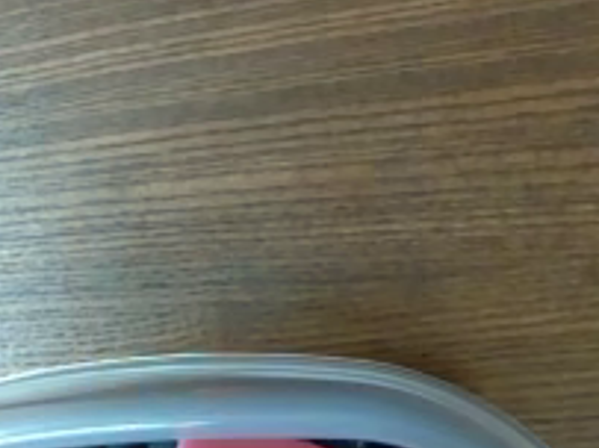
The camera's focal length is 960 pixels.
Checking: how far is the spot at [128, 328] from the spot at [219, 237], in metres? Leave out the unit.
0.033
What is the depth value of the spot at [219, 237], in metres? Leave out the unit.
0.231
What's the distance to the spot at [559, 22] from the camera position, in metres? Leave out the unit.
0.211
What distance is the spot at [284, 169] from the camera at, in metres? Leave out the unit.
0.227
